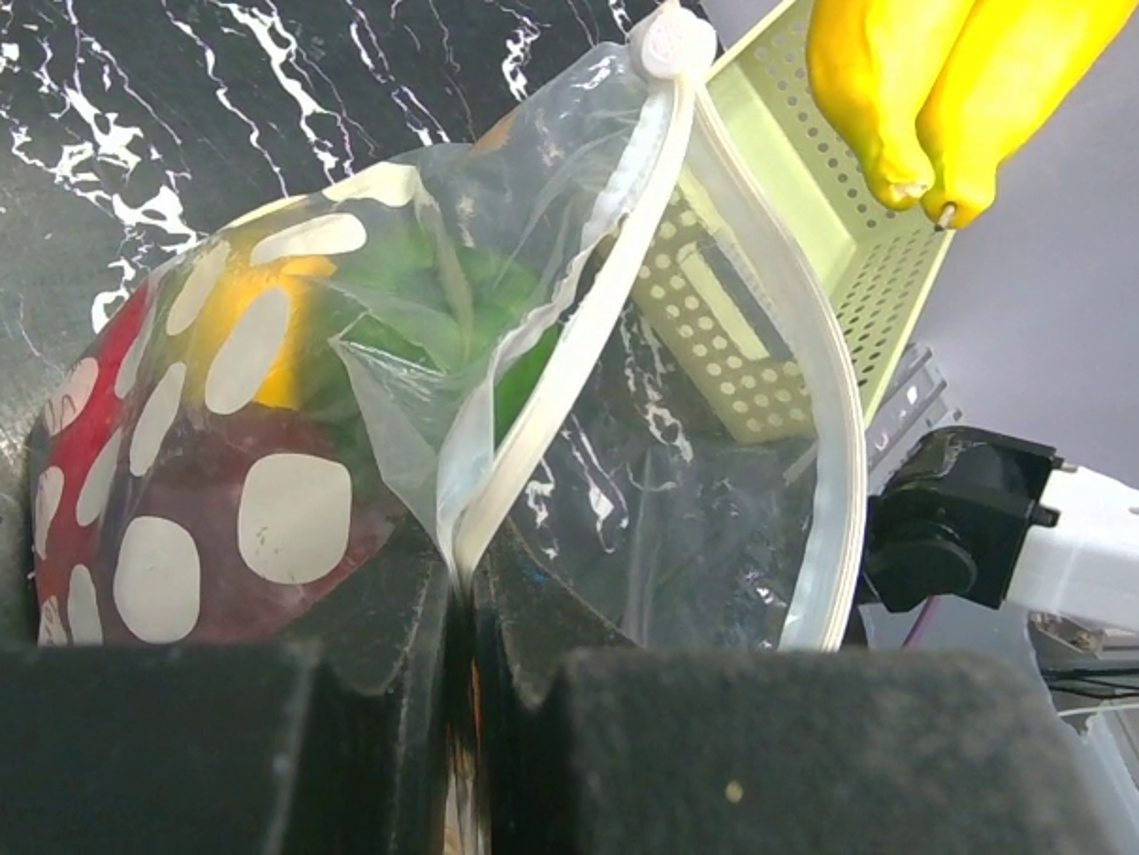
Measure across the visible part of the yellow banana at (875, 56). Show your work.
Actual span: about 3.3 cm
Opposite edges: (808, 36), (936, 76)
Span in the image = sqrt((936 - 808)^2 + (76 - 36)^2) = 134 px
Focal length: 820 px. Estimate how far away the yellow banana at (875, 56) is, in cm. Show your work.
Depth = focal length * actual span / span in the image = 820 * 3.3 / 134 = 20.2 cm
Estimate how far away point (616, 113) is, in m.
0.180
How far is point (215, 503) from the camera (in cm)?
16.8
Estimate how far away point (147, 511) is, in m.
0.187
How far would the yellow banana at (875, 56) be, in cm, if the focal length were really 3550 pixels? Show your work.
Depth = focal length * actual span / span in the image = 3550 * 3.3 / 134 = 87.4 cm
